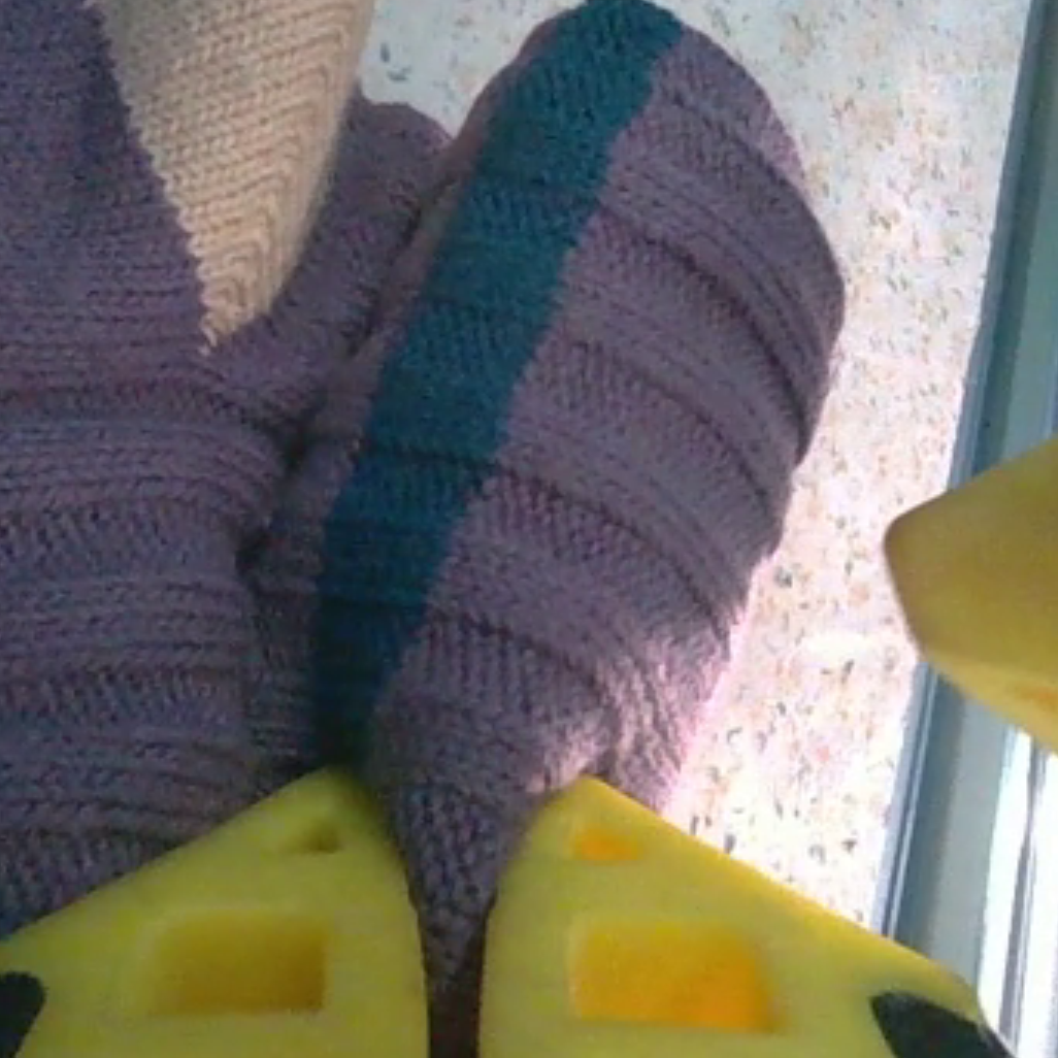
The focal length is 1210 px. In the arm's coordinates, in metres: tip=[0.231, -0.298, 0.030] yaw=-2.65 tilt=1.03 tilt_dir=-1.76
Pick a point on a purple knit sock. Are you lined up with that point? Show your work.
Purple knit sock: pixel (527, 524)
Where the gripper would land if lowered vertically: (267, 835)
Error right in the picture: about -0.006 m (measured parallel to the ground, though from here the point appears right of the landing spot)
Error up in the picture: about 0.024 m
Picture right, in the arm's axes = (cos(yaw), sin(yaw)) = (cos(-2.65), sin(-2.65)) = (-0.882, -0.472)
Picture up, in the arm's axes = (-sin(yaw), cos(yaw)) = (0.472, -0.882)
Move = error right * picture right + error up * picture up = -0.006 * (-0.882, -0.472) + 0.024 * (0.472, -0.882) = (0.017, -0.018) m
New position = tip + move = (0.231, -0.298) + (0.017, -0.018) = (0.248, -0.316) m
Length of the move = sqrt(0.017^2 + (-0.018)^2) = 0.025 m
Lined up (within 0.02 m)? 0.025 >= 0.02, so no
